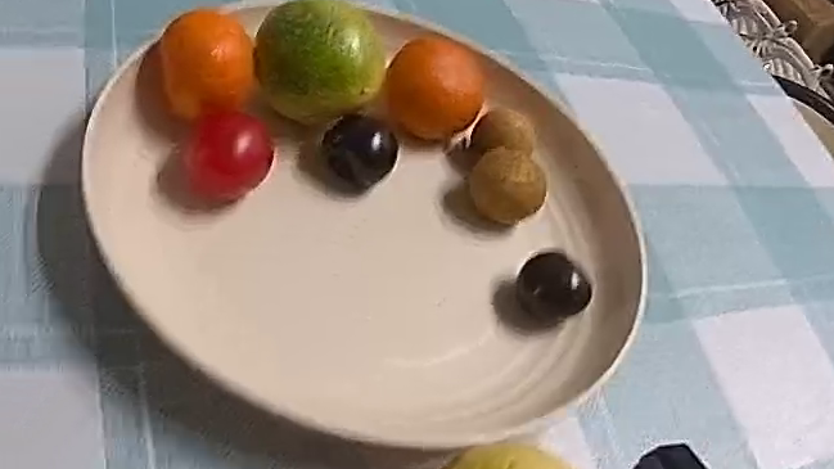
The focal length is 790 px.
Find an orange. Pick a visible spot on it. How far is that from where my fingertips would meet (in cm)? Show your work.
Where the fingertips would meet: at (298, 420), depth ≈ 13.1 cm
Orange: at (437, 80), depth ≈ 33.3 cm
Forward = object depth - fingertip depth = 33.3 - 13.1 = 20.2 cm
Right of the fingertips ≈ 5.9 cm
Down from the fingertips ≈ -9.2 cm
Distance = √(forward² + right² + down²) = √(20.2² + 5.9² + (-9.2)²) = 23.0 cm
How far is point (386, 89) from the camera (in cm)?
34.4
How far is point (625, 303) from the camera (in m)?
0.287
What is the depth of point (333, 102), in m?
0.308
